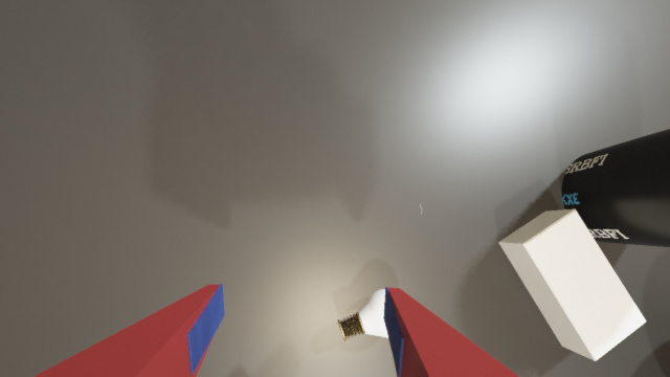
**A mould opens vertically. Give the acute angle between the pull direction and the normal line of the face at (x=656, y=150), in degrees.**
89°

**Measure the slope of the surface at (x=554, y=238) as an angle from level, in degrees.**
0°

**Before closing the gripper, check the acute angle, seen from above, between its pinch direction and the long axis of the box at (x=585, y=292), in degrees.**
59°

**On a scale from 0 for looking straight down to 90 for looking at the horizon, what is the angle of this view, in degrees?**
9°

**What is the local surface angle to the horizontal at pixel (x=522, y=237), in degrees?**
89°

